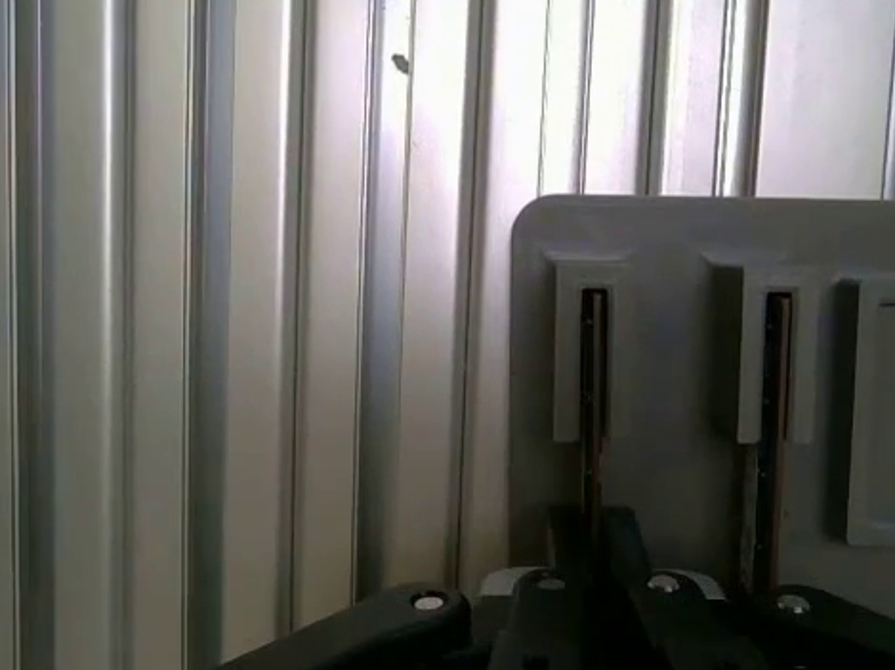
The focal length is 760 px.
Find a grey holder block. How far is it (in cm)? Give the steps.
Position in the image: (745, 287)
Opposite edges: (756, 442), (766, 265)
Size in the image = √((766 − 756)² + (442 − 265)²) = 177 px
Physical size ≈ 3.5 cm
Distance from the camera = focal length × physical size ÷ size in the image = 760 × 3.5 ÷ 177 = 15.0 cm
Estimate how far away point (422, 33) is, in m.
0.167
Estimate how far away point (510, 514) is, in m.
0.171
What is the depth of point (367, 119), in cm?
16.9
